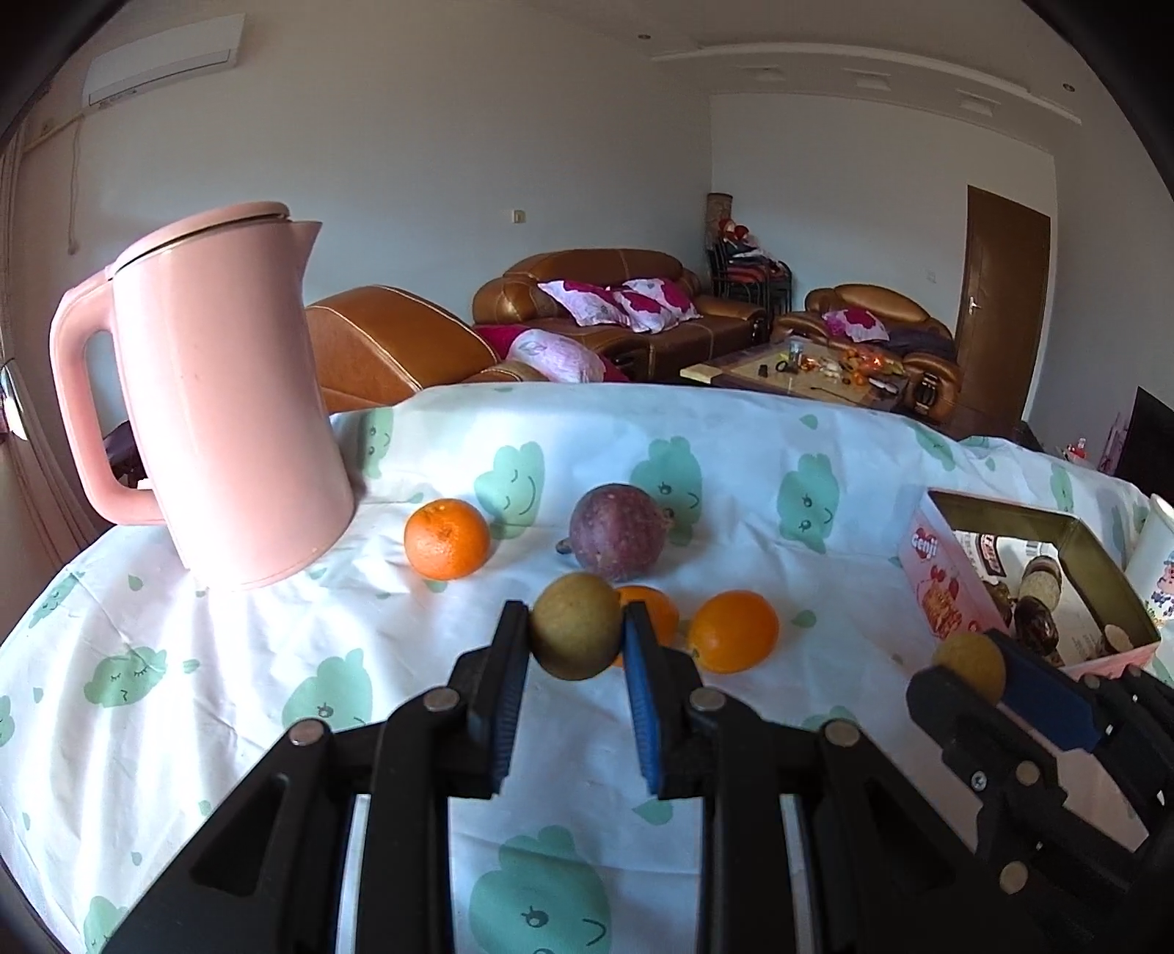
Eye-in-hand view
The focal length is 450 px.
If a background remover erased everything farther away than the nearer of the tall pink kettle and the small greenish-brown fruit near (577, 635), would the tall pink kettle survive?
no
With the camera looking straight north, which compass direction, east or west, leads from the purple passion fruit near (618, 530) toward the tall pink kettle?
west
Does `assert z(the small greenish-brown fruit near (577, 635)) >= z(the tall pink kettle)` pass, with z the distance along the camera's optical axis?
no
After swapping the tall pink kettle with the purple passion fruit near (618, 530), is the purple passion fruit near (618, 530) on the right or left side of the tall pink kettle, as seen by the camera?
left
